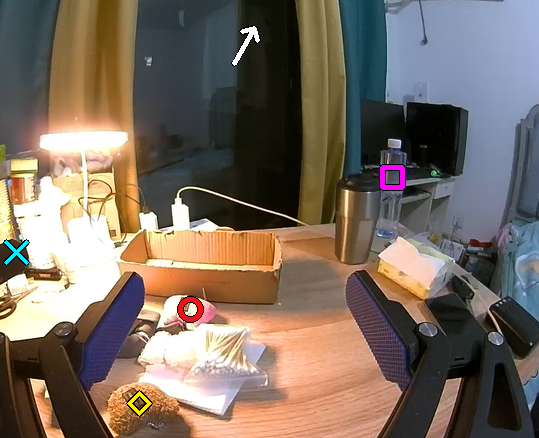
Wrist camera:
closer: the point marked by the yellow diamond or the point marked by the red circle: point marked by the yellow diamond
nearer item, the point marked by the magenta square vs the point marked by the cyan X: point marked by the cyan X
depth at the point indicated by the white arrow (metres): 1.01
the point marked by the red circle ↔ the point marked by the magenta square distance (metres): 0.49
